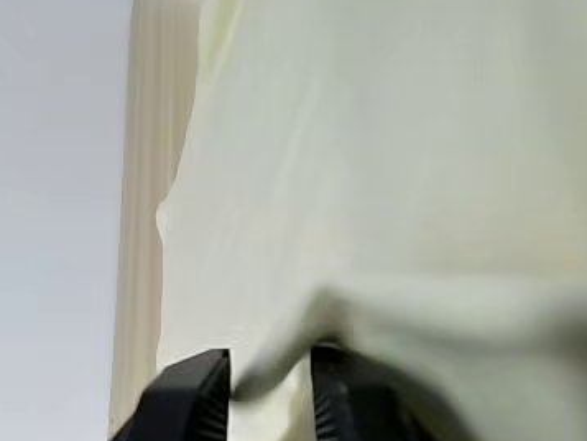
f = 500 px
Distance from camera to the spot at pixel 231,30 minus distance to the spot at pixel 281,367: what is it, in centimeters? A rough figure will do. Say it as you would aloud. Eighteen centimetres
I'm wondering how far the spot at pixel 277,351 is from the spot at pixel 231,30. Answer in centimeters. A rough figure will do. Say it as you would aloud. Twenty-two centimetres
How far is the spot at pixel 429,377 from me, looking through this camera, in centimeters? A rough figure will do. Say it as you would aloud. Eight centimetres
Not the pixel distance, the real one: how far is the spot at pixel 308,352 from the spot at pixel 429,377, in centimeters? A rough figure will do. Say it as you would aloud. Two centimetres
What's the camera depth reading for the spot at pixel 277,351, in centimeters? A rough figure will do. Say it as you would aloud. Ten centimetres
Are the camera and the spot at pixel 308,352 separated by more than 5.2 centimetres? Yes
